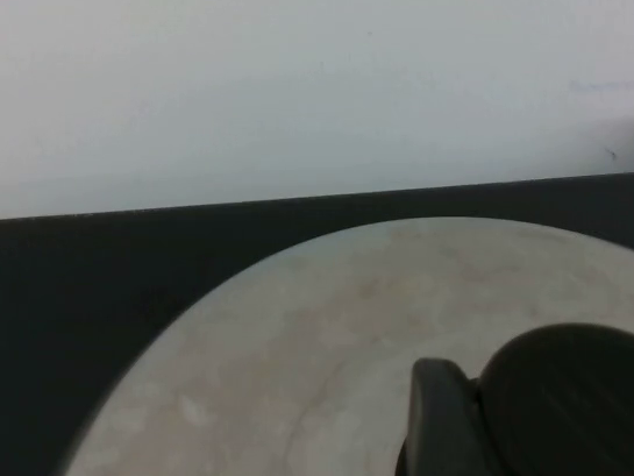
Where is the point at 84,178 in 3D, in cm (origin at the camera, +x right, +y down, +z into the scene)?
(-9.7, -2.5, 29.1)

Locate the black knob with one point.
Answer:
(554,417)

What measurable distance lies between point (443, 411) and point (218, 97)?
201 mm

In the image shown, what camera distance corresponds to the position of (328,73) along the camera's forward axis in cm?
26.9

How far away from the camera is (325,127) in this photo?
28.4 centimetres

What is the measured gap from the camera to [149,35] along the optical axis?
25.2 centimetres

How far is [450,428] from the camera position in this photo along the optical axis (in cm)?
8.9

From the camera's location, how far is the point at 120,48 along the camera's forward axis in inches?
10.04

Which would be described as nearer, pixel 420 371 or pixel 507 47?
pixel 420 371

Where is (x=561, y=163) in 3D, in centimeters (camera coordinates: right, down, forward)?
(10.5, -3.2, 30.8)

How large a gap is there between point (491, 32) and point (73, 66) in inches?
6.11

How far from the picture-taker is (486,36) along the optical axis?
0.265 meters

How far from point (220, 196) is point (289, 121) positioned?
0.153 feet

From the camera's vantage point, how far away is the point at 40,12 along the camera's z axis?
0.805 feet

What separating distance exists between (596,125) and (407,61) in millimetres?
88

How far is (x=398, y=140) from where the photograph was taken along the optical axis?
11.46 inches

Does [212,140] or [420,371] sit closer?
[420,371]
